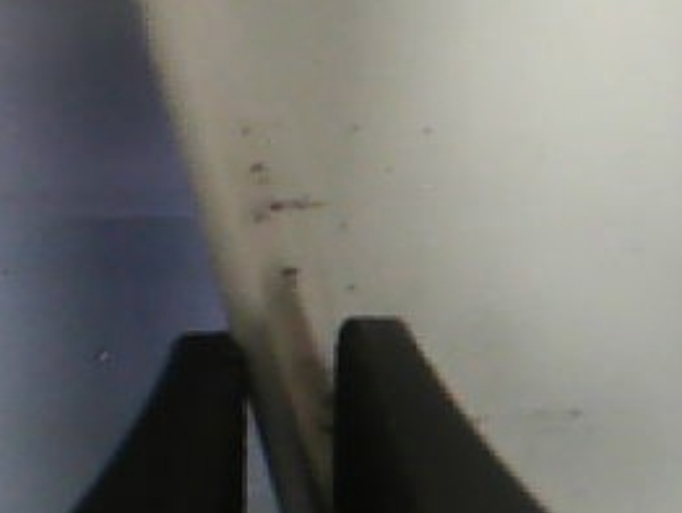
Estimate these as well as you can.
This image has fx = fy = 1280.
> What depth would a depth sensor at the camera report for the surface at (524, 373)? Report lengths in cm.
Approximately 15.4 cm.
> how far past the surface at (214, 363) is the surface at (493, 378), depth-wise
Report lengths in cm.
Approximately 4.7 cm.
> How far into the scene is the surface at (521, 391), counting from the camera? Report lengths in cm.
Approximately 15.4 cm.
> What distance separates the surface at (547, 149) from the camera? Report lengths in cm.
Approximately 15.8 cm.
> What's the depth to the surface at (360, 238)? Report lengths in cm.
Approximately 15.0 cm.
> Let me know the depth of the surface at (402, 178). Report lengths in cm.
Approximately 15.3 cm.
